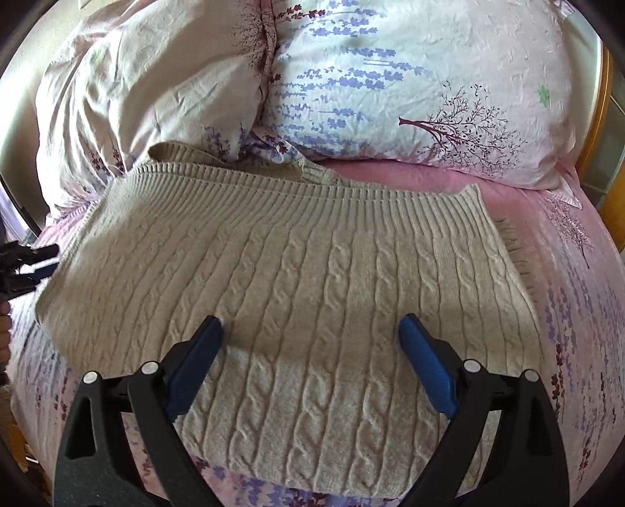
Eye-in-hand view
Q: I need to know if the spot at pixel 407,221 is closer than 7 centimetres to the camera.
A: no
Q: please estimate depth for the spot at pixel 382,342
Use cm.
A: 11.3 centimetres
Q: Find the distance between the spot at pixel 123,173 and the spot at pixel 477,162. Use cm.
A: 42.3 centimetres
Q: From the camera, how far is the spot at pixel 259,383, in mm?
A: 104 millimetres
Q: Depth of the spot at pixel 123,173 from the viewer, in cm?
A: 23.3 centimetres
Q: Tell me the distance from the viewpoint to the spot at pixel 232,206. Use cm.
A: 18.4 centimetres
